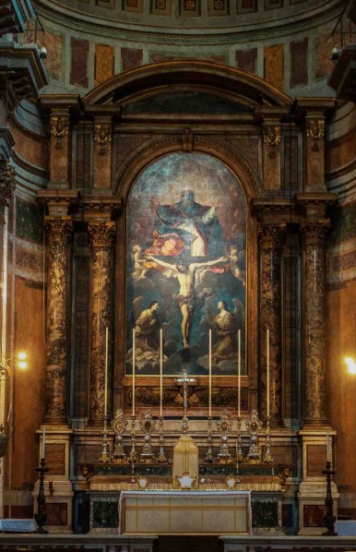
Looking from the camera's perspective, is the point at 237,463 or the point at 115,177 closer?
the point at 237,463

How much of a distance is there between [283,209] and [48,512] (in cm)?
927

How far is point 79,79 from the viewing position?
32.3 metres

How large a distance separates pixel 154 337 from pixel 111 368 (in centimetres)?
132

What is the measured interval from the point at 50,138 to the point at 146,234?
3.40 meters

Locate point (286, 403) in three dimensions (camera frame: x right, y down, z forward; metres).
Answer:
(2.64, 3.12, 30.67)

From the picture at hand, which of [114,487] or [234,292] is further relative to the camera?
[234,292]

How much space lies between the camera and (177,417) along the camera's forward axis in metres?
30.4

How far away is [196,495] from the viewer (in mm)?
23402

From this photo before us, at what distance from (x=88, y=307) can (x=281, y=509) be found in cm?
690

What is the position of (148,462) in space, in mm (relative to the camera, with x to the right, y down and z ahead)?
(-640, 4113, 27677)

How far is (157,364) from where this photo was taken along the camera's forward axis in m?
30.8

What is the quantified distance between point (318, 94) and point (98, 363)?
8.75 meters

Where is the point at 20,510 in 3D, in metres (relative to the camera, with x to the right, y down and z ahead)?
(-3.68, 5.47, 29.39)

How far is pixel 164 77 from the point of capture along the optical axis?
3158 centimetres

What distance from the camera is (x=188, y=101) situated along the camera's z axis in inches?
1275

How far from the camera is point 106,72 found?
106ft

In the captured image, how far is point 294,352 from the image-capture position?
31084 millimetres

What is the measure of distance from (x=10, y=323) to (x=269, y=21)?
1024 cm

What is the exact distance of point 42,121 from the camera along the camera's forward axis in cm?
3163
